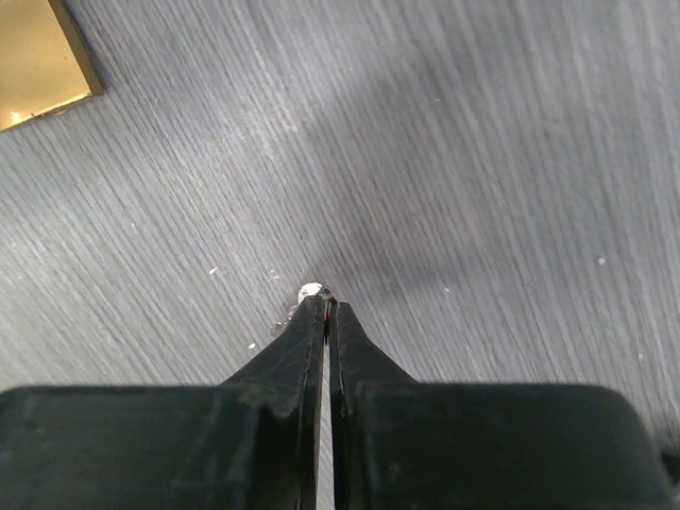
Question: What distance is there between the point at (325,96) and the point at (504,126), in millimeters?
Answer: 56 mm

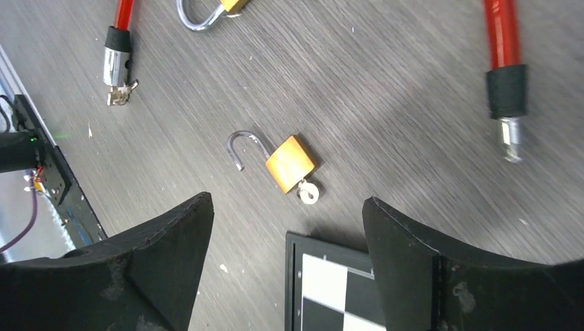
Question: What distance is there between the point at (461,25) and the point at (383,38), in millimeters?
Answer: 43 mm

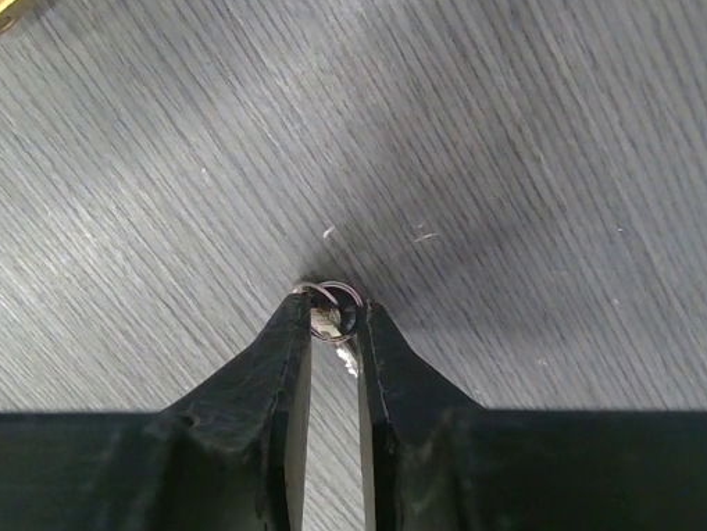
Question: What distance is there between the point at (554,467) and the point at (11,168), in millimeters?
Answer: 163 mm

